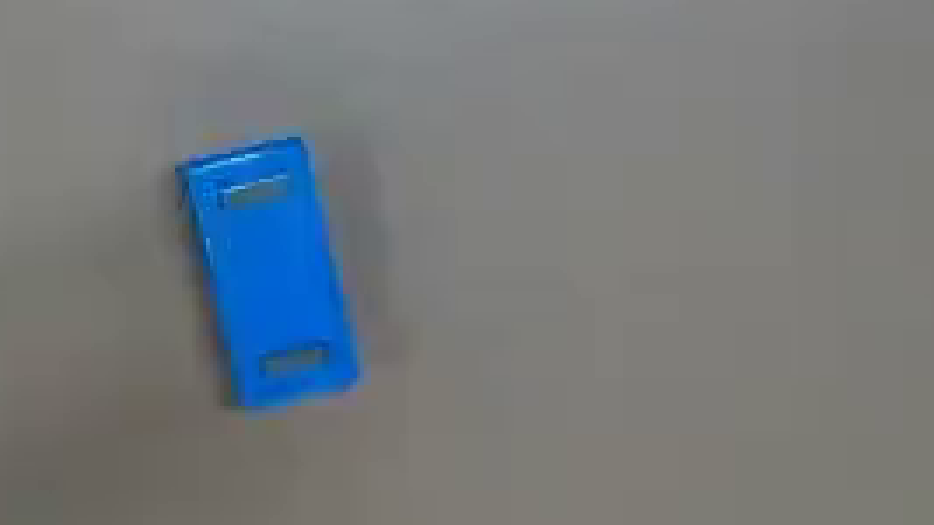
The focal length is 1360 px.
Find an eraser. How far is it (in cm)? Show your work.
Pixel: (271, 267)
Edge pixels: (242, 148), (301, 401)
Size in pixels = √((301 - 242)² + (401 - 148)²) = 260 px
True size ≈ 10.9 cm
Depth = focal length · true size / size in pixels = 1360 · 10.9 / 260 = 57.0 cm
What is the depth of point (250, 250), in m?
0.56
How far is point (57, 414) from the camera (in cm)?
59.5
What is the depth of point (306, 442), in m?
0.60
